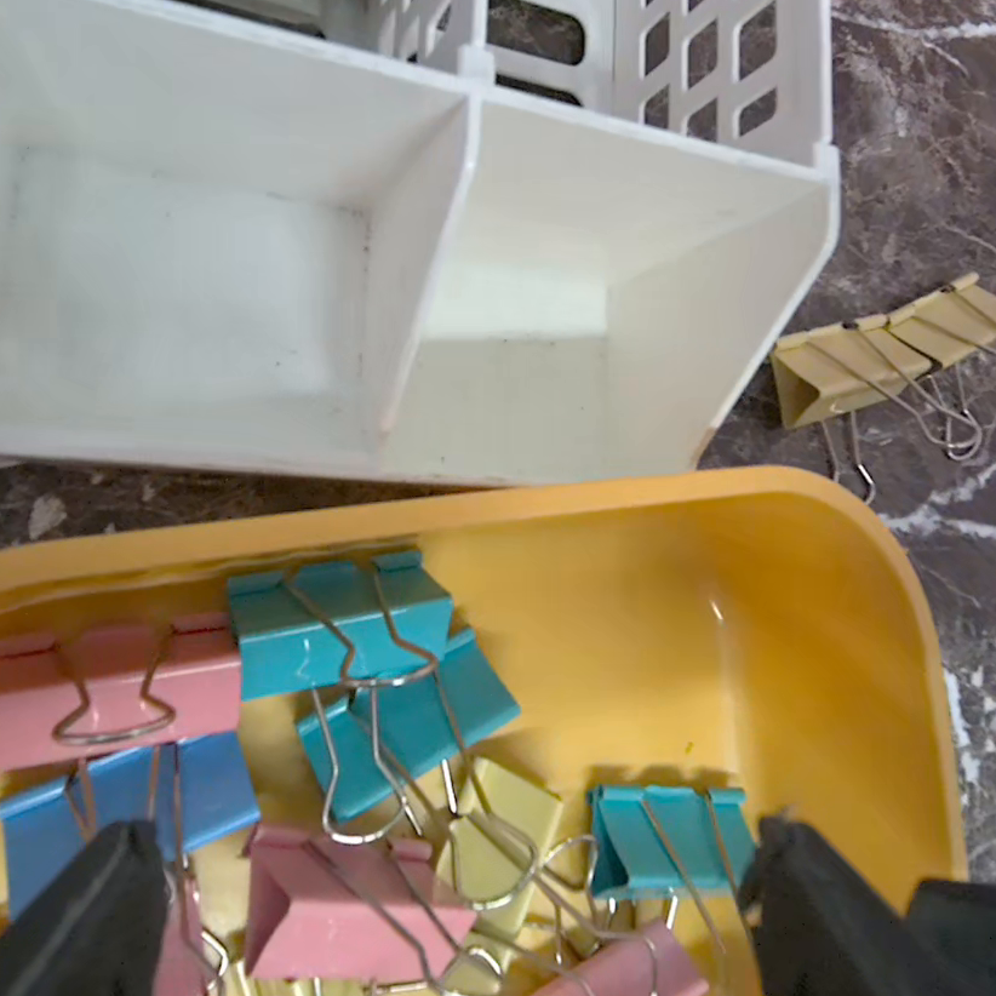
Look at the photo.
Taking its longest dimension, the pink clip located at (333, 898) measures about 2.0 inches.
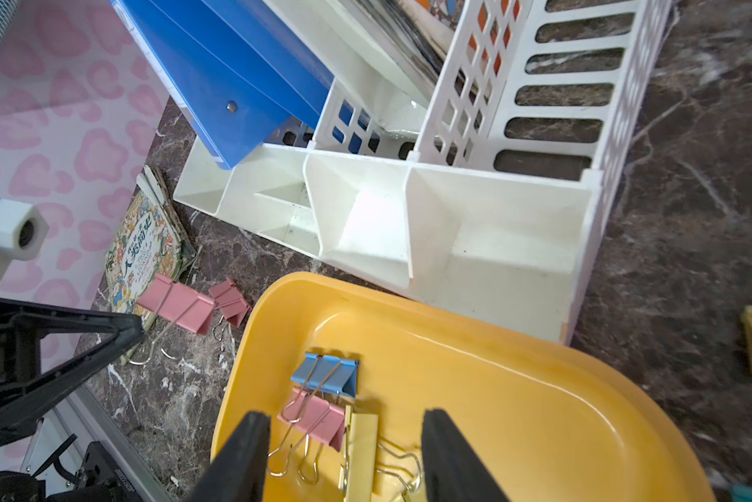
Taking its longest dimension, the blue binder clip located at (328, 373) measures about 1.9 inches.
